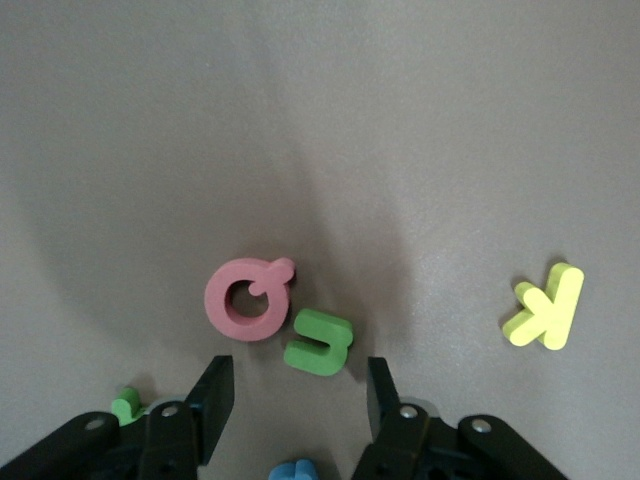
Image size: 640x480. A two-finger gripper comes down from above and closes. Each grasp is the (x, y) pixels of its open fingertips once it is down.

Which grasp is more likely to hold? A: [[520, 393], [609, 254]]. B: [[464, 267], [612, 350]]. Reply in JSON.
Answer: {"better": "B", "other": "slips"}

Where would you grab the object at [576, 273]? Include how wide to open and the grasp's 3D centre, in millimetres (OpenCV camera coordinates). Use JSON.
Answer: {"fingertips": [[487, 291], [593, 311]], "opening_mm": 43, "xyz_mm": [86, 22, 152]}

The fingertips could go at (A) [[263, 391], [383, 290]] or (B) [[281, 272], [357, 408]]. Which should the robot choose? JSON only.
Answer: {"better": "A", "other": "finger_hits_object"}

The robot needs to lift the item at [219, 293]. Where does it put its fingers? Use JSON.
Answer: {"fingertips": [[191, 279], [368, 348]]}

